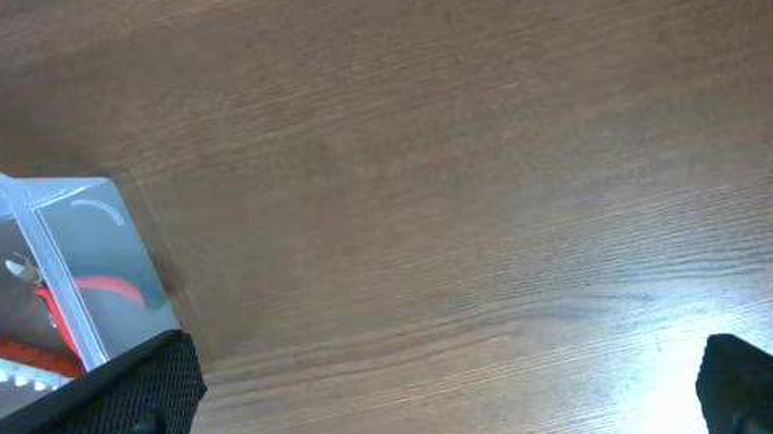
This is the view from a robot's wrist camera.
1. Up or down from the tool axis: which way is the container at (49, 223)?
down
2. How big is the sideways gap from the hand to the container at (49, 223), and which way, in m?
0.214 metres to the left
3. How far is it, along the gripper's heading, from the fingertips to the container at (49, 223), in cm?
16.9 centimetres
